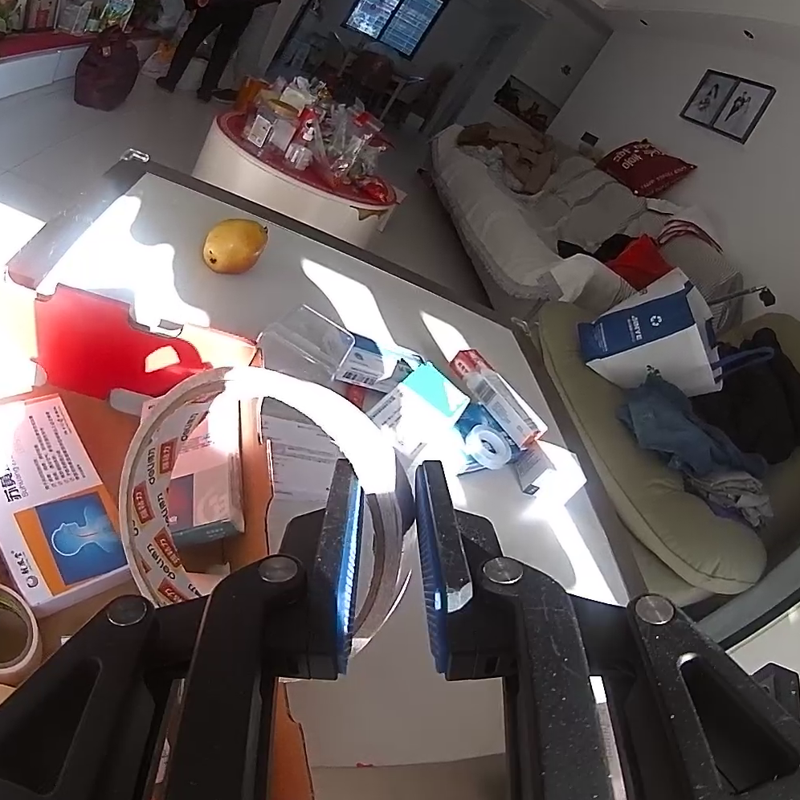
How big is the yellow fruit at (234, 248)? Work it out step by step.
Actual size ≈ 6.1 cm
Edges: (234, 218), (234, 274)
Size in the image = 274 - 218 = 56 px
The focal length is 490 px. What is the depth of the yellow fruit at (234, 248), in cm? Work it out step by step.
Distance from the camera = focal length × actual size / size in the image = 490 × 6.1 / 56 = 53.4 cm
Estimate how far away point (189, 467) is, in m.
0.274
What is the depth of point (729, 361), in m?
1.020
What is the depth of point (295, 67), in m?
5.097
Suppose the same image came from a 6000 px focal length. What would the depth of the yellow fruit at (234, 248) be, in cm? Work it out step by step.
Distance from the camera = focal length × actual size / size in the image = 6000 × 6.1 / 56 = 653.6 cm
